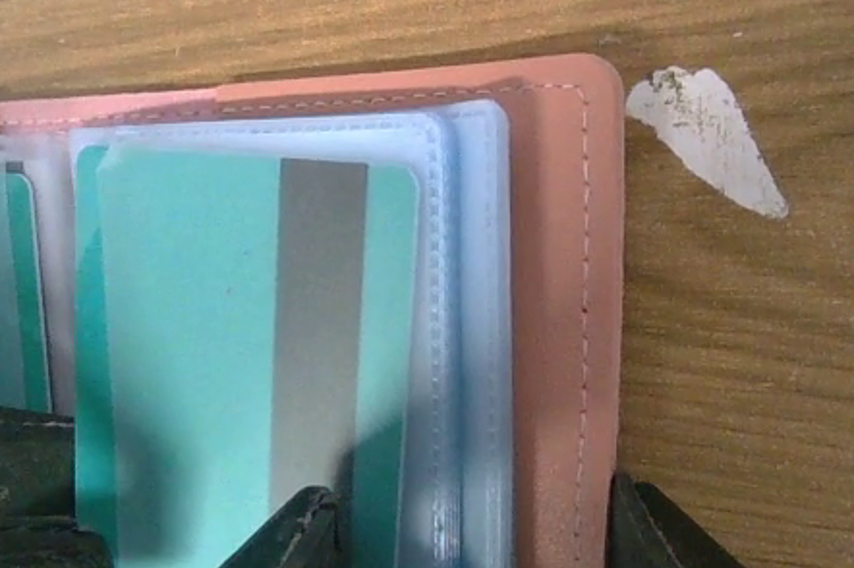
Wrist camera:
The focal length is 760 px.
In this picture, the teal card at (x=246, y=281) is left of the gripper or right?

Left.

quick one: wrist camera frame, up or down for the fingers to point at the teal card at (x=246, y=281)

Up.

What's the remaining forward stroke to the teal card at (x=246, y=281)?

0.017 m.

